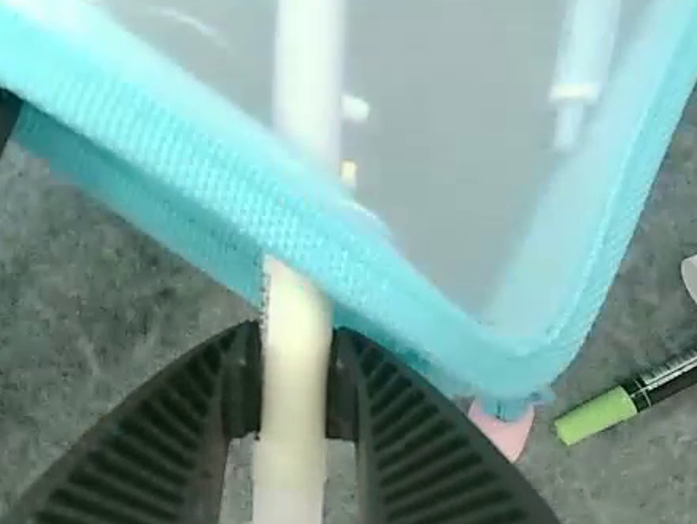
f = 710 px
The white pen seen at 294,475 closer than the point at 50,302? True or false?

true

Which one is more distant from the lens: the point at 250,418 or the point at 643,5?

point at 643,5

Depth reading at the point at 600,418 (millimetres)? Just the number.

236

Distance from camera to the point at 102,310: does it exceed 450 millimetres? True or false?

false

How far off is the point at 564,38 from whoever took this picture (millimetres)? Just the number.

214

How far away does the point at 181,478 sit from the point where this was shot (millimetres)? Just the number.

94

